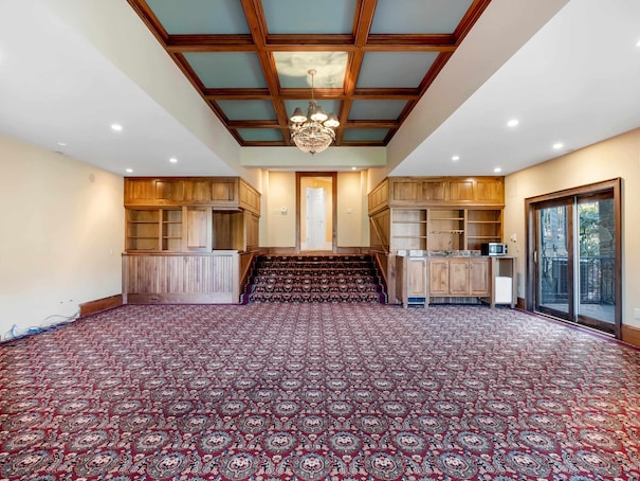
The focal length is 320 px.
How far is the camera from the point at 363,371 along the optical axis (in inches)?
135

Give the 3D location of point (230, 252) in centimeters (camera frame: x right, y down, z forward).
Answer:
(-213, 28, 757)

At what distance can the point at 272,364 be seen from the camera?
3585 millimetres

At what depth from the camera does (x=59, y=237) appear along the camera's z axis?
5.69 meters

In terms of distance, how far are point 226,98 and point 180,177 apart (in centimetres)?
323

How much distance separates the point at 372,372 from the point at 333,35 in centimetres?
378

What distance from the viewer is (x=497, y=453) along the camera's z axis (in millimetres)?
2104

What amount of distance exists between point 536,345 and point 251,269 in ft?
20.8

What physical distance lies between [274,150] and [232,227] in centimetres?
269

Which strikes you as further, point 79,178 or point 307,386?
point 79,178

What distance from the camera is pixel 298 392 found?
9.58 feet

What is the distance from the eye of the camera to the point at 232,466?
1.95 metres

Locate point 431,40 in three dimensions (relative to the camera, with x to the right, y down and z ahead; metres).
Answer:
(1.29, -2.32, 3.74)

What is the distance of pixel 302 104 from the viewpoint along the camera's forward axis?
5.64 metres

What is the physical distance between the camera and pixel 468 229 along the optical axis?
7968 millimetres

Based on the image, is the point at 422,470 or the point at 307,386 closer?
the point at 422,470

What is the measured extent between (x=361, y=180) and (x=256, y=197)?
3.74m

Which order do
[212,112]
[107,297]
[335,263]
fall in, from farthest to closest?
[335,263], [107,297], [212,112]

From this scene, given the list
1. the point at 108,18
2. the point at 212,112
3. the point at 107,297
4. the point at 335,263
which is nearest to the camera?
the point at 108,18

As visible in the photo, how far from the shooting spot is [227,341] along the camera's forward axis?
4472 mm

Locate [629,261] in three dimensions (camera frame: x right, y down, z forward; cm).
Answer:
(444, 29, 468)

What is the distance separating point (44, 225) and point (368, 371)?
5.76m
